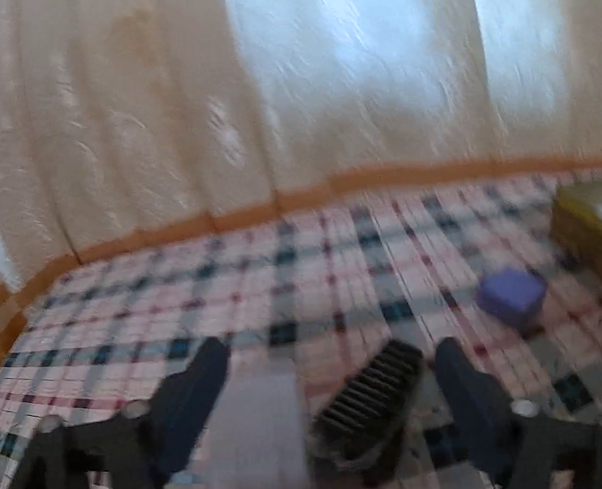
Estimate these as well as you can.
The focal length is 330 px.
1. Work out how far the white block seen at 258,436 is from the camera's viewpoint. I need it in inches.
5.5
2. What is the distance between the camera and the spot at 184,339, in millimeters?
247
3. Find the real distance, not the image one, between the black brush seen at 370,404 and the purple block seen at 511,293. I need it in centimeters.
13.4
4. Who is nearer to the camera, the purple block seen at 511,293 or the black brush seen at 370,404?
black brush
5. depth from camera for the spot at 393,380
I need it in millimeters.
136
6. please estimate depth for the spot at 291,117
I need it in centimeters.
33.6
